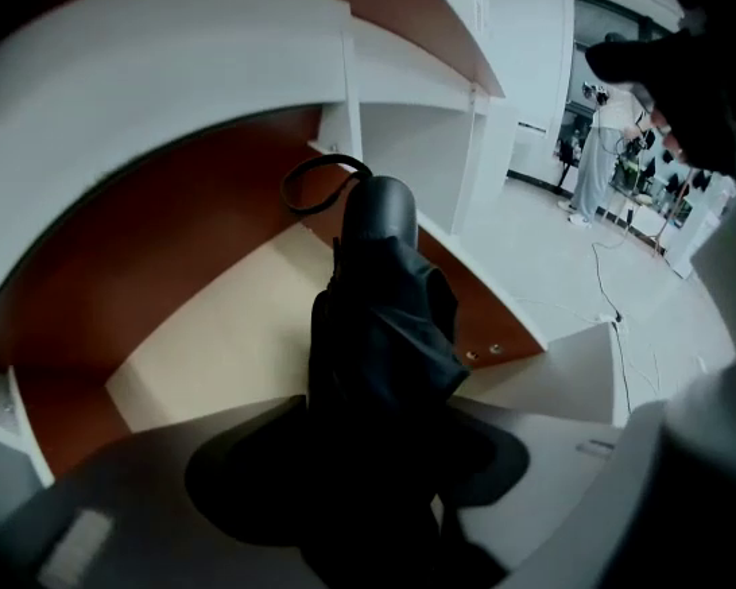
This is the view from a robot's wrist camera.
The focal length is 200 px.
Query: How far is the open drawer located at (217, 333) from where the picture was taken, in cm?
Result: 15.3
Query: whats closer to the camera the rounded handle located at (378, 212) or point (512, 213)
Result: rounded handle located at (378, 212)
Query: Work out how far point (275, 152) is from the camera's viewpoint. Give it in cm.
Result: 13.2
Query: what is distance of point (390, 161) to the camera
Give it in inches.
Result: 24.1
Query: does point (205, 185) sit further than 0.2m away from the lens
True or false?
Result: false
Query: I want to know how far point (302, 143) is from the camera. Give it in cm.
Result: 14.3
